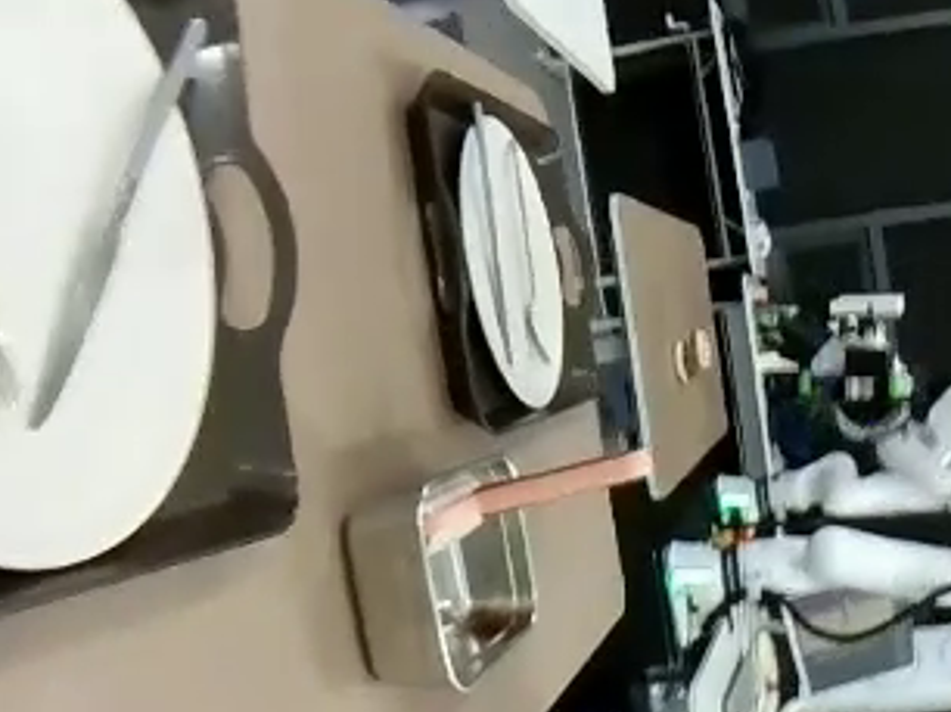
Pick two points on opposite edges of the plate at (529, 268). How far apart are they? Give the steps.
Actual size ≈ 25.6 cm
Edges: (488, 117), (536, 409)
Apparent size = √((536 - 488)² + (409 - 117)²) = 296 px
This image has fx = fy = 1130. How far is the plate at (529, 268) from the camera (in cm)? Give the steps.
Distance = focal length × actual size / apparent size = 1130 × 25.6 / 296 = 97.7 cm
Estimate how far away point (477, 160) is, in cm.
89.3
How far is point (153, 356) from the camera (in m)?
0.445
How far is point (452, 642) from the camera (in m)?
0.732
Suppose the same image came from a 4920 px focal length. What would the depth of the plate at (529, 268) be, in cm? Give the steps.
Distance = focal length × actual size / apparent size = 4920 × 25.6 / 296 = 425.5 cm
